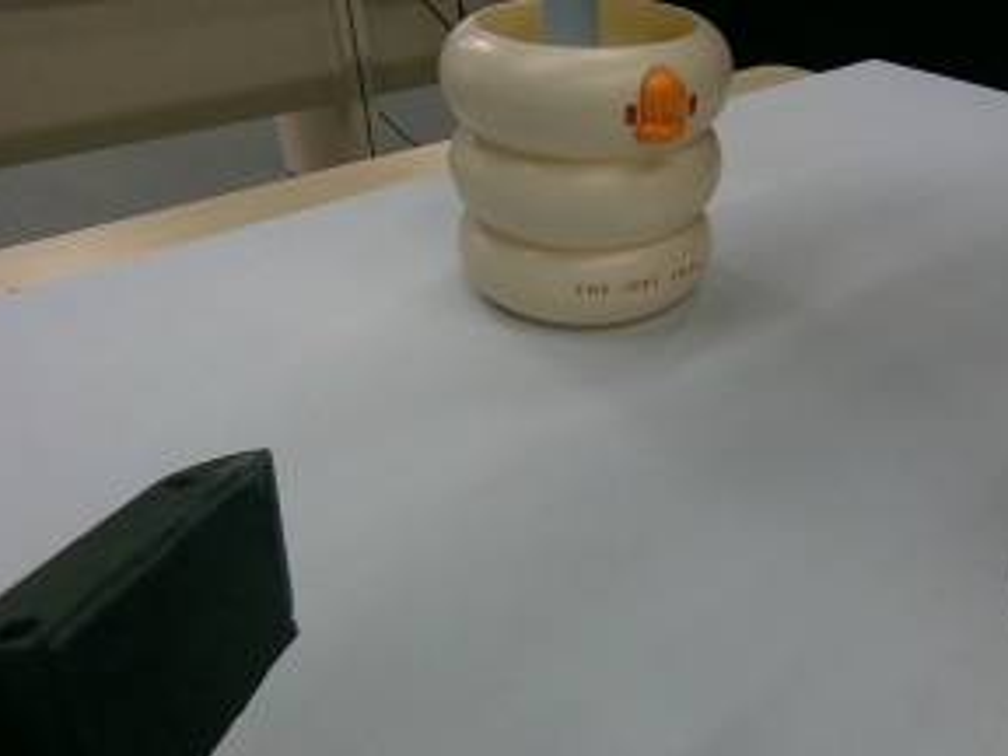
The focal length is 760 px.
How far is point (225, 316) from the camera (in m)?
0.30
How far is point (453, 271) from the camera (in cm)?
33.0
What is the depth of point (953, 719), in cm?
17.3
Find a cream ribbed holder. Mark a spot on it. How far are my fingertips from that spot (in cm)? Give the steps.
Where the fingertips would meet: pixel (659, 470), depth ≈ 11.4 cm
Cream ribbed holder: pixel (586, 155), depth ≈ 24.9 cm
Ahead = object depth - fingertip depth = 24.9 - 11.4 = 13.5 cm
Right of the fingertips ≈ -1.3 cm
Down from the fingertips ≈ -9.4 cm
Distance = √(ahead² + right² + down²) = √(13.5² + (-1.3)² + (-9.4)²) = 16.5 cm
